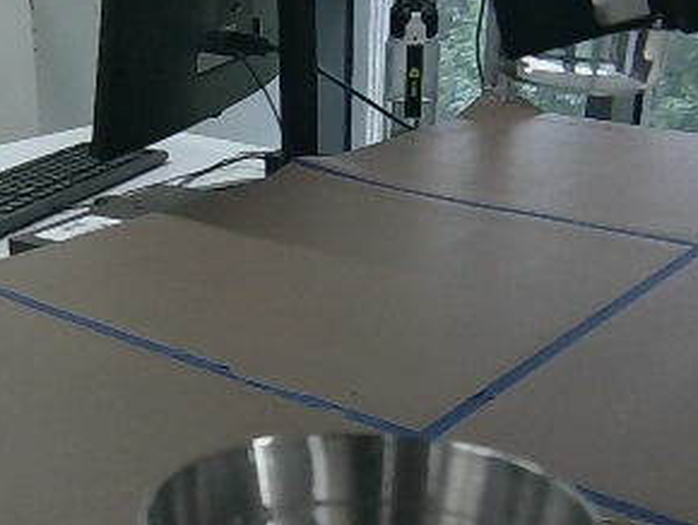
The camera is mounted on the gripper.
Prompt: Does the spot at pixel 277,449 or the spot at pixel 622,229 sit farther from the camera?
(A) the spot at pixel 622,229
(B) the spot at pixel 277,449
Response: (A)

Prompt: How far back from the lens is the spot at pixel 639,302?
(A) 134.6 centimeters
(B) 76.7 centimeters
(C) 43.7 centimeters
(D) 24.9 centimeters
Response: (B)

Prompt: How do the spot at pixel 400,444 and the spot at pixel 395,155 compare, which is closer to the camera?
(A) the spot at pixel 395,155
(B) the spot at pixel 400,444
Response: (B)

